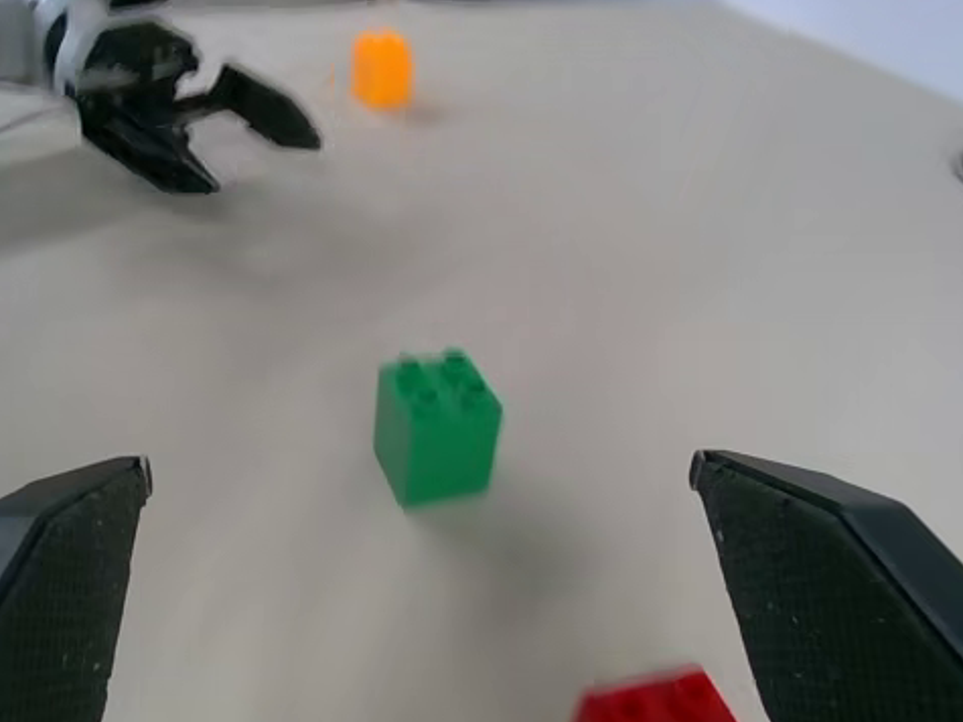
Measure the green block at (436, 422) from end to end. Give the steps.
True size ~ 4.7 cm
Opposite edges: (428, 358), (447, 497)
Apparent size = sqrt((447 - 428)**2 + (497 - 358)**2) = 140 px
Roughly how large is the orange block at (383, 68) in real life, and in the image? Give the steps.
True size ~ 4.8 cm
Opposite edges: (383, 33), (383, 108)
Apparent size = 108 - 33 = 75 px
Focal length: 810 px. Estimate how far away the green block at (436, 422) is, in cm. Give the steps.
Depth = focal length * true size / apparent size = 810 * 4.7 / 140 = 27.2 cm
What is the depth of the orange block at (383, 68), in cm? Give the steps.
Depth = focal length * true size / apparent size = 810 * 4.8 / 75 = 51.8 cm
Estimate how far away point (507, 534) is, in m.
0.26
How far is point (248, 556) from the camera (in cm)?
24.7
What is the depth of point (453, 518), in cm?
26.5
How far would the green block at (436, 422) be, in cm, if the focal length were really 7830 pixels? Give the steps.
Depth = focal length * true size / apparent size = 7830 * 4.7 / 140 = 262.9 cm
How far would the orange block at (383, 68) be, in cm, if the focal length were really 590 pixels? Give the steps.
Depth = focal length * true size / apparent size = 590 * 4.8 / 75 = 37.8 cm
